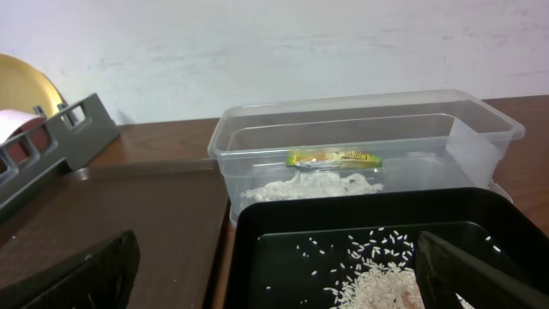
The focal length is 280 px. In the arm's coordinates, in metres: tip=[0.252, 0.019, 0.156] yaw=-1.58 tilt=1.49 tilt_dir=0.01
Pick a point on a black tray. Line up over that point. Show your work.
Black tray: at (466, 215)
Spot straight below the gripper: below the picture
Error right in the picture ≈ 0.189 m
Error up in the picture ≈ 0.168 m
Picture right, in the arm's axes = (cos(yaw), sin(yaw)) = (cos(-1.58), sin(-1.58)) = (-0.009, -1.000)
Picture up, in the arm's axes = (-sin(yaw), cos(yaw)) = (1.000, -0.009)
Move = error right × picture right + error up × picture up = 0.189 × (-0.009, -1.000) + 0.168 × (1.000, -0.009) = (0.166, -0.191) m
New position = tip + move = (0.252, 0.019) + (0.166, -0.191) = (0.418, -0.172) m
Distance to move = √(0.166² + (-0.191)²) = 0.253 m
Lined up to begin with (within 0.02 m)? 0.253 ≥ 0.02, so no
